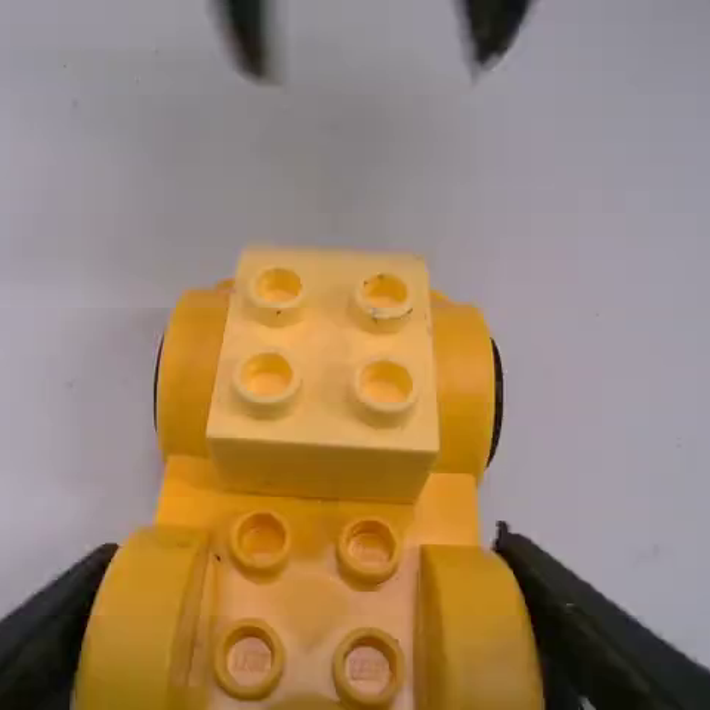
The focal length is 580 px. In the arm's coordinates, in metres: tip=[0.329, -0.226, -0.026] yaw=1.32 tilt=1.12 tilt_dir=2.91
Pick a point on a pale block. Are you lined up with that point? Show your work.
Pale block: at (326, 343)
Going straight down, the gripper lands at: (310, 570)
Offset right in the picture ≈ 0.004 m
Offset up in the picture ≈ 0.024 m
Picture right, in the arm's axes = (cos(yaw), sin(yaw)) = (cos(1.32), sin(1.32)) = (0.248, 0.969)
Picture up, in the arm's axes = (-sin(yaw), cos(yaw)) = (-0.969, 0.248)
Move = offset right * picture right + offset up * picture up = 0.004 * (0.248, 0.969) + 0.024 * (-0.969, 0.248) = (-0.022, 0.010) m
Target = tip + move = (0.329, -0.226) + (-0.022, 0.010) = (0.307, -0.216) m
Length of the move = sqrt((-0.022)^2 + 0.010^2) = 0.024 m
Lined up (within 0.02 m)? 0.024 >= 0.02, so no
